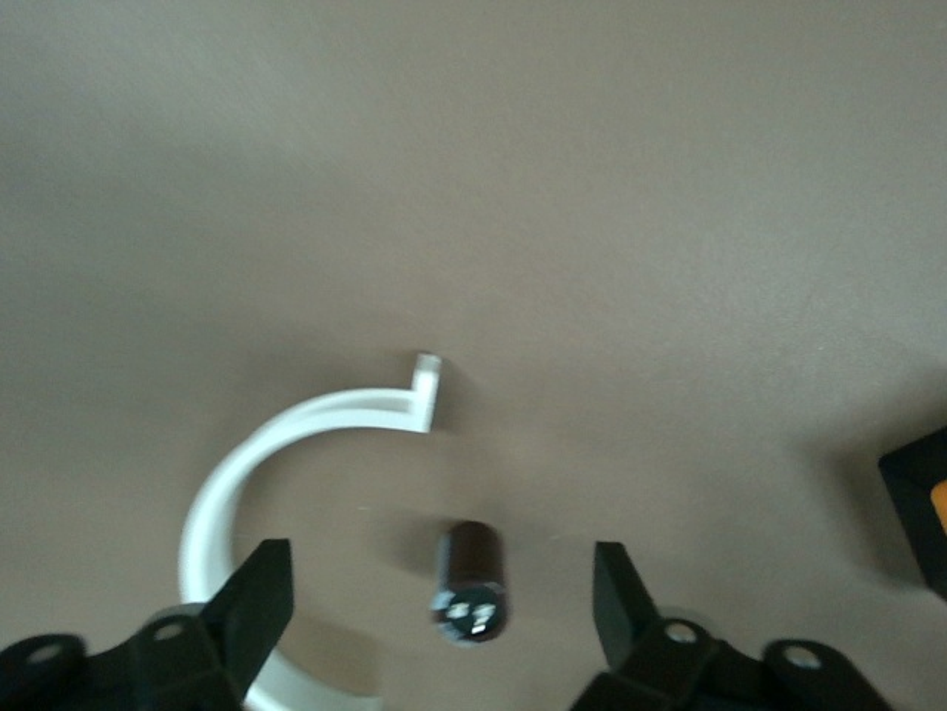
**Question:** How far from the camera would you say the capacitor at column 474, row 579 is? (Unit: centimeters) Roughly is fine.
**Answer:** That's 22 cm.

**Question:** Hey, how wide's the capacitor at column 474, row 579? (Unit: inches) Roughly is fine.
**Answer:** It's about 1 in across.

